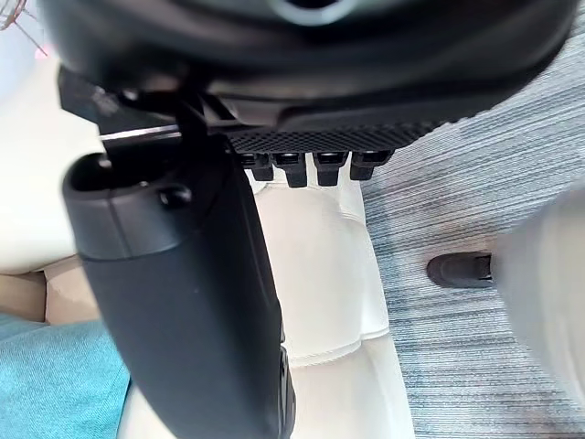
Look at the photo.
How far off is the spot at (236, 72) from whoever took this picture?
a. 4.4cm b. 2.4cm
a.
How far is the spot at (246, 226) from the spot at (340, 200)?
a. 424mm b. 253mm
a.
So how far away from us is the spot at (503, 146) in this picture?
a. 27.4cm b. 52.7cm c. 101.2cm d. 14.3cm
b.
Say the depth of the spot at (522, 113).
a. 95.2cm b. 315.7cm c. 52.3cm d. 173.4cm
c.
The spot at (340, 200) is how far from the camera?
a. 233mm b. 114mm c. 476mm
c.
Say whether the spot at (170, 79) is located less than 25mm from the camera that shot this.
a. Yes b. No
b.
